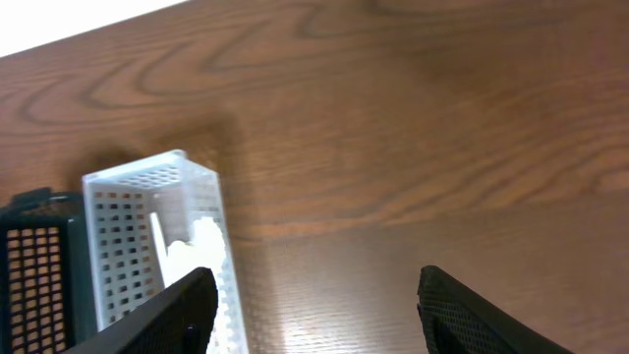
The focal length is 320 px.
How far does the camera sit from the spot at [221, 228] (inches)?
15.3 in
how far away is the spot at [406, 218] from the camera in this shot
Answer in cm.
36.0 cm
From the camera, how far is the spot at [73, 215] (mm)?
425 mm
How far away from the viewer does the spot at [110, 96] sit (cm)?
46.0 cm
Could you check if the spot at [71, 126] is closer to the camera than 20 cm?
no
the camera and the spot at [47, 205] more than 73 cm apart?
no
